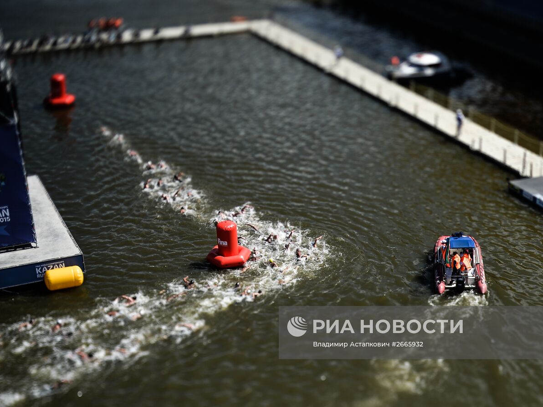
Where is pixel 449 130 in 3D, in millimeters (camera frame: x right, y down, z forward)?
(13917, -5720, 55454)

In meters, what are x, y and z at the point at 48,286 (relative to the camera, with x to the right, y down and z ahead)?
(-11.20, 4.17, 35.80)

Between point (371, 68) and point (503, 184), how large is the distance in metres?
26.7

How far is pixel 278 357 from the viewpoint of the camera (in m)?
31.5

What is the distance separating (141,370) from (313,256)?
12.2 meters

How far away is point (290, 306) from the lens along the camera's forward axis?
34524 mm

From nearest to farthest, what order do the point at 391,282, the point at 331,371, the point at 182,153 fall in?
the point at 331,371 < the point at 391,282 < the point at 182,153

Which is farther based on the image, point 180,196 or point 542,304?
point 180,196

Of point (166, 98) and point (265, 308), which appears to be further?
point (166, 98)

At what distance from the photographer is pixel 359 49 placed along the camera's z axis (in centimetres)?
7697

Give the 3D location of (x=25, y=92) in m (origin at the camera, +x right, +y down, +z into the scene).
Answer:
(-22.15, -10.00, 64.29)

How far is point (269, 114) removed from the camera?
196 ft

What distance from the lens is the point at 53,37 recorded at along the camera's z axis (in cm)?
7950

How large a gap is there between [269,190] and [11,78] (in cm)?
1724

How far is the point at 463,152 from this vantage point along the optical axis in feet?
173

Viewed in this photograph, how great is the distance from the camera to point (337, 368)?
1203 inches

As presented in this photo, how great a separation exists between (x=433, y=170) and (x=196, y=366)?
84.6 ft

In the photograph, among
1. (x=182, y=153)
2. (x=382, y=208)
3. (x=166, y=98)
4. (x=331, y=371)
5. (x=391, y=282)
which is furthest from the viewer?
(x=166, y=98)

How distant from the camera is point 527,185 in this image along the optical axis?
45.7m

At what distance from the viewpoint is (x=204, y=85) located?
66.6 meters

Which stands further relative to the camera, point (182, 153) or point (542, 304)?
point (182, 153)

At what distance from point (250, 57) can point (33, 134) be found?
27274 mm

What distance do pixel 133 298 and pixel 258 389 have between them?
28.6 feet
